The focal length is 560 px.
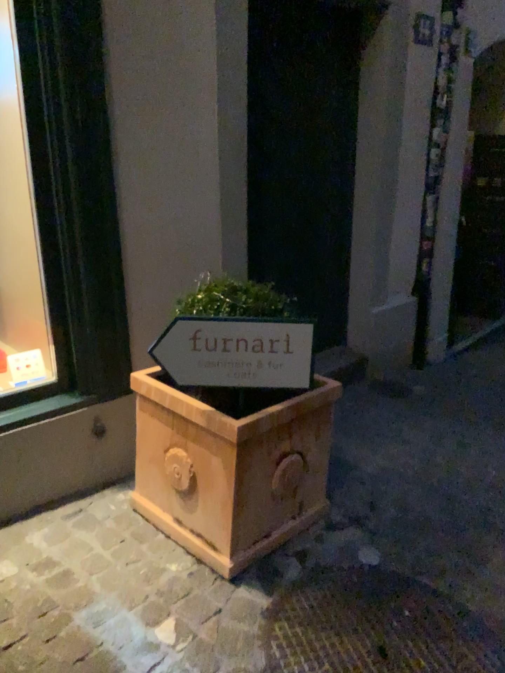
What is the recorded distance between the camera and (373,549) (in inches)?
79.6

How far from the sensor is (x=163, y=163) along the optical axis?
229 cm

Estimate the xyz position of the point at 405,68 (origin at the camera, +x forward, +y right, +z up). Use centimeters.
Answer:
(328, 89, 152)

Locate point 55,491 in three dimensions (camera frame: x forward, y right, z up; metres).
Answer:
(2.21, -0.77, -0.64)

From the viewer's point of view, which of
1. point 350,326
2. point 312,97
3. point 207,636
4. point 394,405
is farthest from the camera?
point 350,326

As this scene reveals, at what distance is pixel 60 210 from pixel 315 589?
1.58 metres

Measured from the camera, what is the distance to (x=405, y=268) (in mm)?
3650

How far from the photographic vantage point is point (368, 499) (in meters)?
2.32

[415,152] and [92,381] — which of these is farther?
[415,152]

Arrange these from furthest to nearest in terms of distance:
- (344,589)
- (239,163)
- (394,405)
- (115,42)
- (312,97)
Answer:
(394,405)
(312,97)
(239,163)
(115,42)
(344,589)

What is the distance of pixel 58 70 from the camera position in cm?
192

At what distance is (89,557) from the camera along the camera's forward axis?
1.88 meters

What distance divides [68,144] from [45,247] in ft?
1.26

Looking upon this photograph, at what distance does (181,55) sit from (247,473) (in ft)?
5.37

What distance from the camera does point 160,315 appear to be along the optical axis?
2443 mm

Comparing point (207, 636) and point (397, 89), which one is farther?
point (397, 89)

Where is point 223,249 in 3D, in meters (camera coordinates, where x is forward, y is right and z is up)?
(2.64, -0.13, 0.37)

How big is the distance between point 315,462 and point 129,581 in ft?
2.45

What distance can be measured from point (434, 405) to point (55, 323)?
2259 millimetres

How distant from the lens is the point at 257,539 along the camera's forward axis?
1.95m

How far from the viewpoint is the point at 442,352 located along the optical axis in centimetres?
429

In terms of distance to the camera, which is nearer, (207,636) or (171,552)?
(207,636)

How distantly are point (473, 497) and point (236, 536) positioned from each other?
3.66 ft
